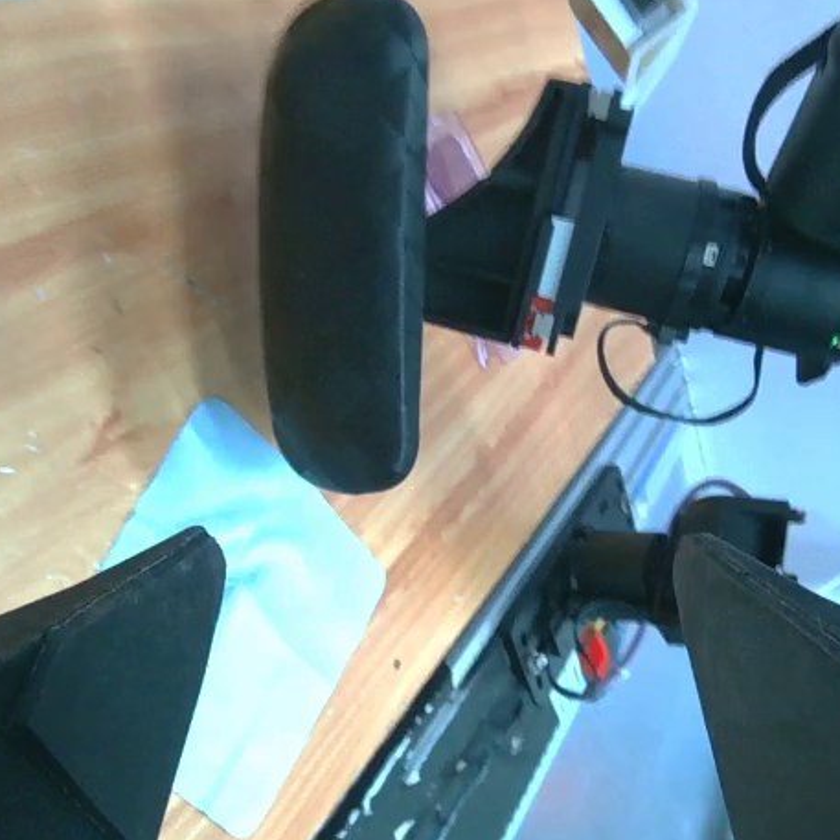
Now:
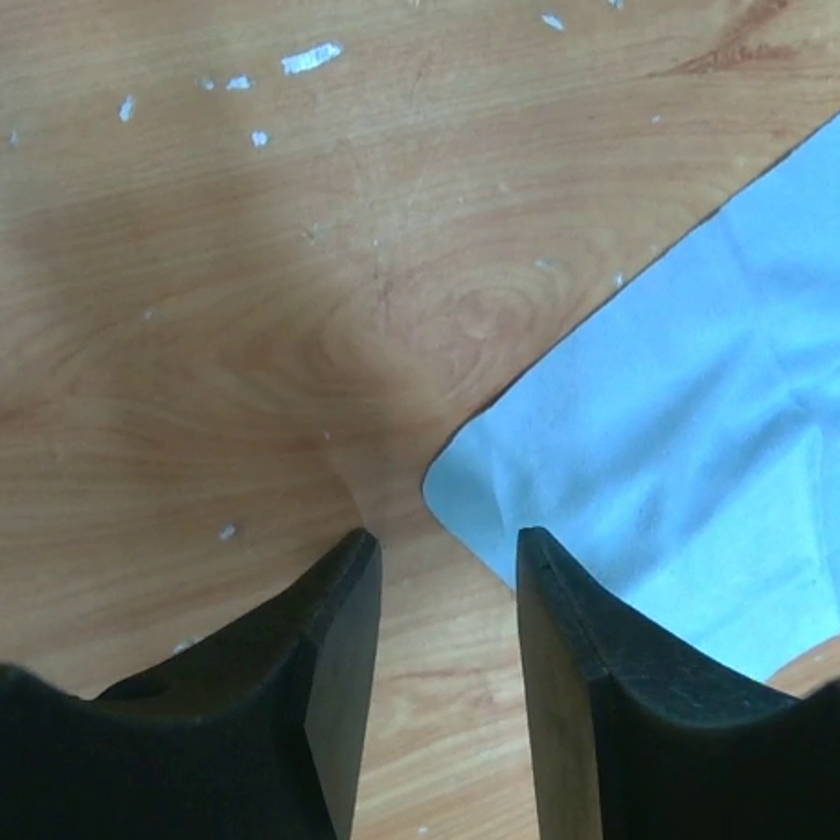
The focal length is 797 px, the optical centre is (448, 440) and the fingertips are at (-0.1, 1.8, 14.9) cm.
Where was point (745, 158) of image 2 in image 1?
[134, 484]
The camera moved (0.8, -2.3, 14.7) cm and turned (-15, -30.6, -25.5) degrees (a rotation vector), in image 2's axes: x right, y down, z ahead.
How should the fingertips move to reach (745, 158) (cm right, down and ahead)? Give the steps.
Same point in image 1: (134, 484)
Lens distortion: small
Corrected for the turn = (134, 484) rotated by (15, 30.6, 25.5) degrees = (620, 235)
Parallax in x = 620 − 745 = -125 px
Pixels from centre = 620 − 448 = 172 px
Depth = (focal length × move right − pixels from centre × move ahead) ÷ parallax = (797 × 0.8 − 172 × 14.7) ÷ (-125) = (637.6 − 2528.4) ÷ (-125) = -1890.8 ÷ (-125) = 15.1 cm
Right of the camera = (x − centre x) × depth ÷ focal length = (745 − 448) × 15.1 ÷ 797 = 5.6 cm
Down from the camera = (y − centre y) × depth ÷ focal length = (158 − 440) × 15.1 ÷ 797 = -5.3 cm
Offset = (right, down, depth) − fingertips = (5.6, -5.3, 15.1) − (-0.1, 1.8, 14.9) = (5.7, -7.1, 0.2) cm
Between the fingers? no
